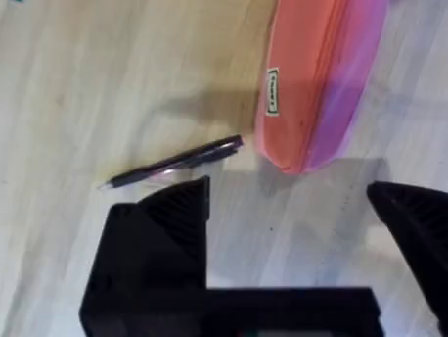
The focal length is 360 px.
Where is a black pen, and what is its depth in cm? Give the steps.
Position in the image: (175, 165)
Opposite edges: (107, 185), (242, 142)
Size in pixels = sqrt((242 - 107)^2 + (185 - 142)^2) = 142 px
Real size ≈ 13.4 cm
Distance from the camera = focal length * real size / size in pixels = 360 * 13.4 / 142 = 34.0 cm
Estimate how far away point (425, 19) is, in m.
0.304
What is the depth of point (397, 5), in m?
0.306
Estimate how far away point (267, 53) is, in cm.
32.0
